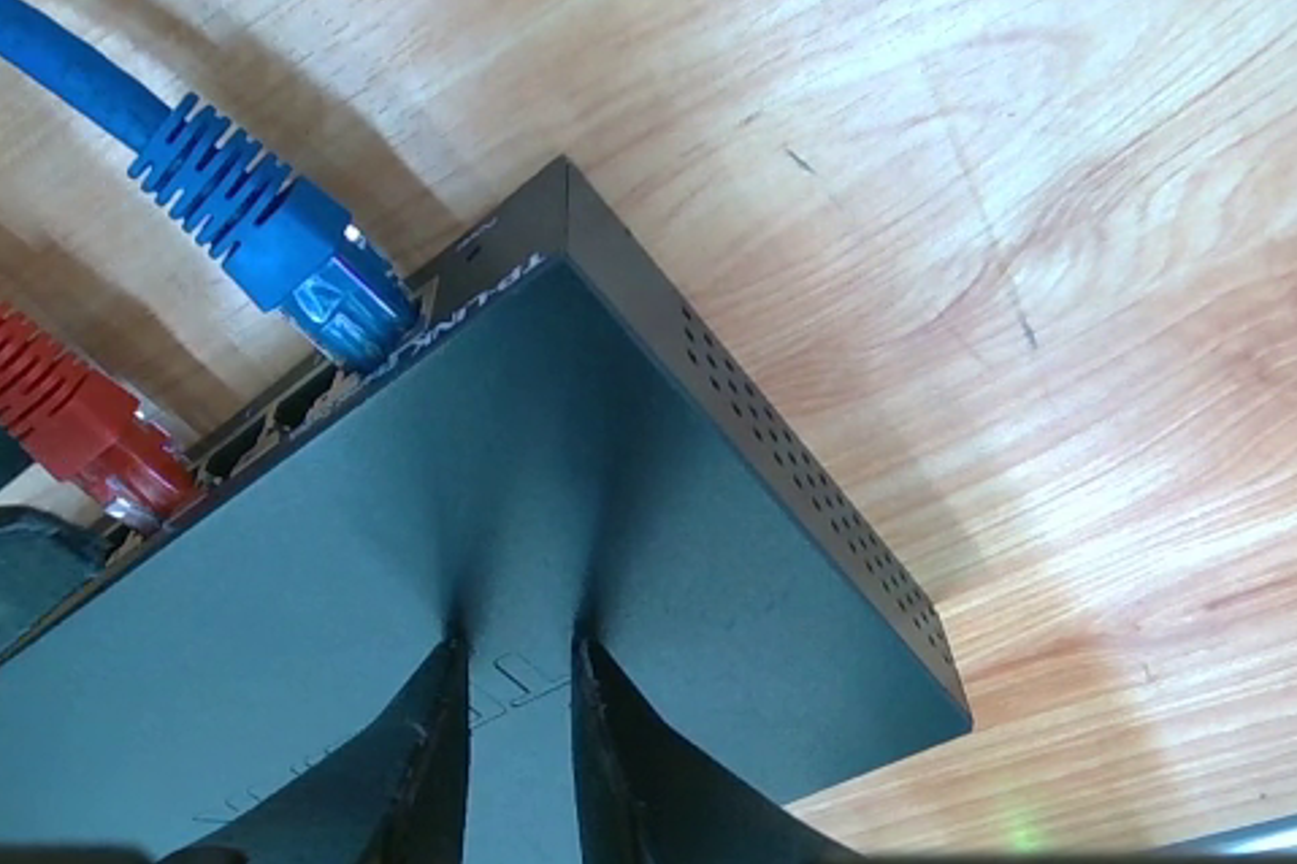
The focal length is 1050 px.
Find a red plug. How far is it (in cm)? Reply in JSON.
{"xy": [66, 413], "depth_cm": 13.2}
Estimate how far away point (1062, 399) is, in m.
0.143
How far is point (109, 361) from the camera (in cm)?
14.5
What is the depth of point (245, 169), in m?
0.113
